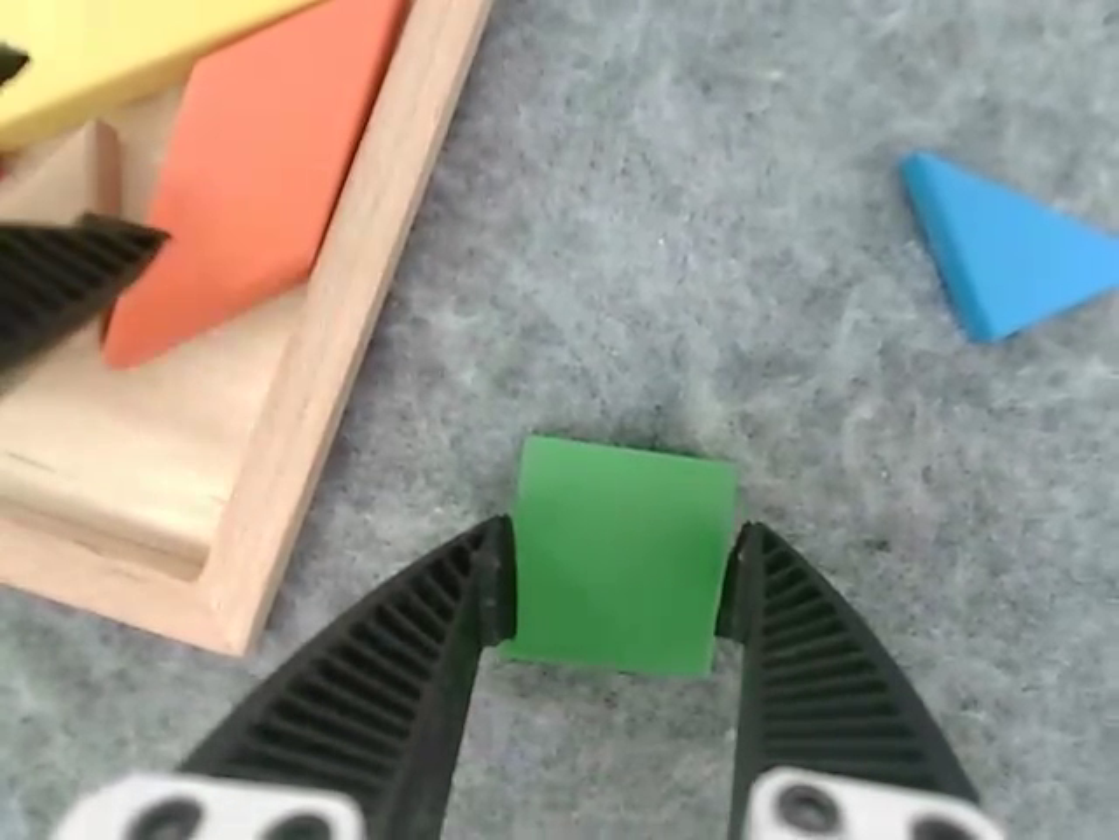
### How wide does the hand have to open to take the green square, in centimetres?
3.4 centimeters.

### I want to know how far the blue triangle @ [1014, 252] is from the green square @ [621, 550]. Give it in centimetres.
8.4 centimeters.

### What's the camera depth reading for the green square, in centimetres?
12.9 centimeters.

